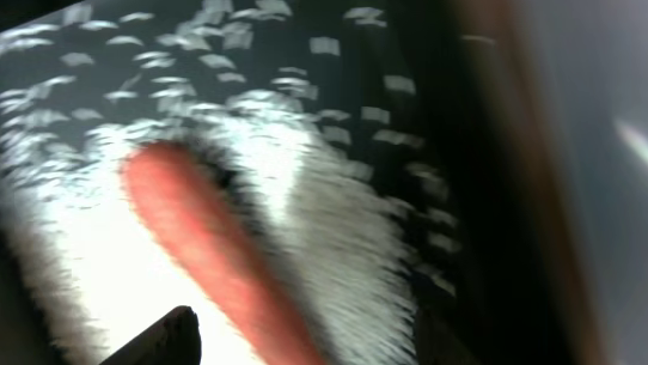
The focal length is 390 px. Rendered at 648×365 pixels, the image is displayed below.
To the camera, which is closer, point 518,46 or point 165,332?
point 165,332

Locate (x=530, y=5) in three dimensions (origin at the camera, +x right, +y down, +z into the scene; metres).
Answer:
(0.088, -0.076, 0.171)

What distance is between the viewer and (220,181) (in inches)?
6.08

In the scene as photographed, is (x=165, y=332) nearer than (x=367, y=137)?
Yes

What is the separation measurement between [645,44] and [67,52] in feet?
0.800

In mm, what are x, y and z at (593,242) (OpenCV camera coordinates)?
(123, 27, 182)

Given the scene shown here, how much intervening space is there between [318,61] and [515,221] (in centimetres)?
11.1

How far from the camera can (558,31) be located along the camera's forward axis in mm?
173

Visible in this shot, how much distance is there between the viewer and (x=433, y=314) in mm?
88

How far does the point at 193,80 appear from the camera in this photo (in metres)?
0.151

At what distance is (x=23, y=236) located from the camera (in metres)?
0.145

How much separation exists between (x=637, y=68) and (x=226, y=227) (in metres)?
0.192

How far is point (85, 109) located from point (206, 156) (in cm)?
4.9

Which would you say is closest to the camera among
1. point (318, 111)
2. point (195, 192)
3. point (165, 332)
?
point (165, 332)

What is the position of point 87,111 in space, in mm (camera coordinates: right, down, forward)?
(-92, -27, 146)

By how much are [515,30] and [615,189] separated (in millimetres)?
86

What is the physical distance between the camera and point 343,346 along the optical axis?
0.546 ft

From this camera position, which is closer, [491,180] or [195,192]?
[195,192]

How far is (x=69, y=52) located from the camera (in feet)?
0.471

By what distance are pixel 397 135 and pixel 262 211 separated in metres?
0.064

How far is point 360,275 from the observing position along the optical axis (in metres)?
0.166

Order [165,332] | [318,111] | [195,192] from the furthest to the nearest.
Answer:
[318,111], [195,192], [165,332]

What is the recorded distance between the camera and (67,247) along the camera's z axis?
0.485 feet
